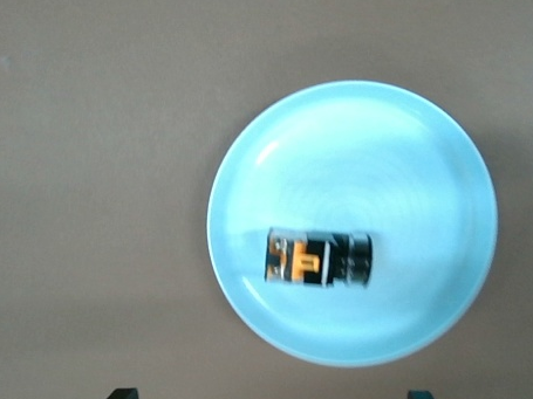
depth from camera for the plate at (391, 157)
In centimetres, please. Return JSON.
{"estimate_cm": 29.4}
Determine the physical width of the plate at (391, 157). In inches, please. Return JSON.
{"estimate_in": 7.3}
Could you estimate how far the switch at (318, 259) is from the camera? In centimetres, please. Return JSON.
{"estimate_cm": 27.5}
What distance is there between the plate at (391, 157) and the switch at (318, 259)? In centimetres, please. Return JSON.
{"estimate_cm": 8.4}
